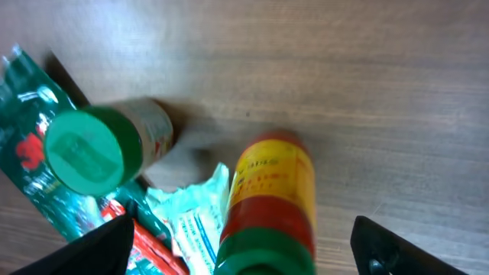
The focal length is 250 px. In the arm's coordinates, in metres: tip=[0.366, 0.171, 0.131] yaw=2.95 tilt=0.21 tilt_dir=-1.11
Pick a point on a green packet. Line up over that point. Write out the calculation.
Green packet: at (34, 99)
Where the gripper would land: (247, 203)
Gap right in the picture ≈ -0.231 m
Gap up in the picture ≈ 0.030 m
Picture right, in the arm's axes = (cos(yaw), sin(yaw)) = (cos(2.95), sin(2.95)) = (-0.982, 0.190)
Picture up, in the arm's axes = (-sin(yaw), cos(yaw)) = (-0.190, -0.982)
Move = gap right × picture right + gap up × picture up = -0.231 × (-0.982, 0.190) + 0.030 × (-0.190, -0.982) = (0.221, -0.073) m
Target = tip + move = (0.366, 0.171) + (0.221, -0.073) = (0.587, 0.098) m
Distance to move = √(0.221² + (-0.073)²) = 0.233 m
Already lined up (within 0.02 m)? 0.233 ≥ 0.02, so no
